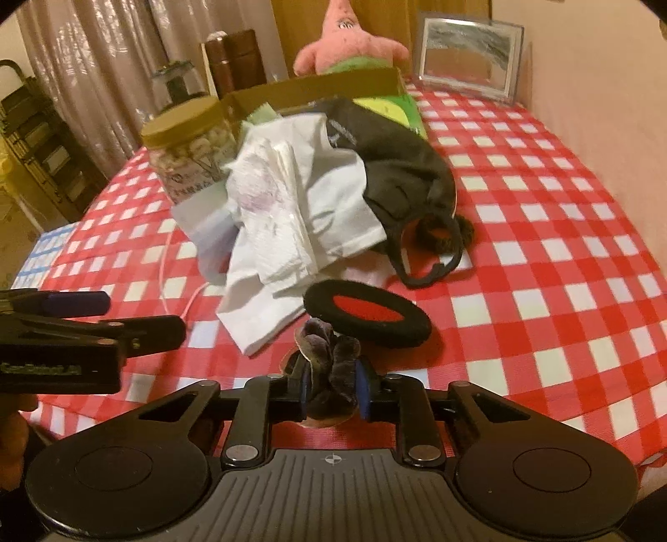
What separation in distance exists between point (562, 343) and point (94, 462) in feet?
0.86

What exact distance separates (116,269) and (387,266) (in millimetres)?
326

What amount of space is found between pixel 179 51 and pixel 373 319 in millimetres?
1762

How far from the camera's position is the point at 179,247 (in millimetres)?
327

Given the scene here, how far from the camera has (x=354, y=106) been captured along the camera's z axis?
24.8cm

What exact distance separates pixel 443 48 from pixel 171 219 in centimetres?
57.8

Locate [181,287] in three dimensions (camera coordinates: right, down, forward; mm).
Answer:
(-153, -1, 287)

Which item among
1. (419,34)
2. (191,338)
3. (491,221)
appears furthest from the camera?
(419,34)

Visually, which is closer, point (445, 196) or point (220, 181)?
point (445, 196)

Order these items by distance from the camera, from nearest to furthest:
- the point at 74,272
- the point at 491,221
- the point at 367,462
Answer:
the point at 367,462, the point at 491,221, the point at 74,272

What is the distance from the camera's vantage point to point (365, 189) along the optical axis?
8.38 inches

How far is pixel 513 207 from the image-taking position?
279 millimetres

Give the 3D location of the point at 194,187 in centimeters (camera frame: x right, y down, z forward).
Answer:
(-14.4, -10.5, 28.9)

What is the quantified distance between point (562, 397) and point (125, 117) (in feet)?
7.20

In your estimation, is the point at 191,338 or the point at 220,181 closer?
the point at 191,338

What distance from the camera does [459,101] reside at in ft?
1.53

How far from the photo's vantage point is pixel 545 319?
200 millimetres

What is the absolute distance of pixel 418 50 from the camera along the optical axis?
0.48m

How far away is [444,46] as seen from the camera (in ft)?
1.45

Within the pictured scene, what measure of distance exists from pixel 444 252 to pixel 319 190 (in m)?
0.11

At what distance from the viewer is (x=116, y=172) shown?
1.72 metres

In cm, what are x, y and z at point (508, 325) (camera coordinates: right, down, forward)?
(12.9, 2.7, 20.4)
